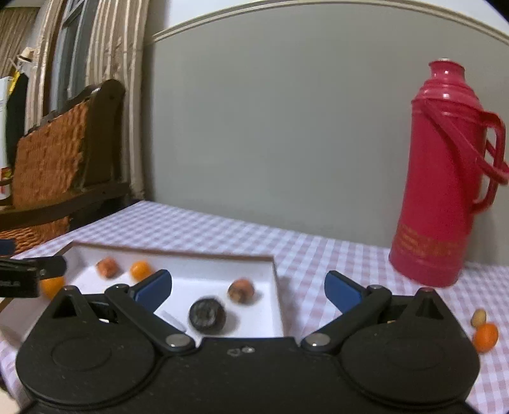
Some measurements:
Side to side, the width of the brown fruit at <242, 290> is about 3.3 centimeters.
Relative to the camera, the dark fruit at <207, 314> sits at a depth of 22.7 centimeters.
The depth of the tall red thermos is 25.2 centimeters.
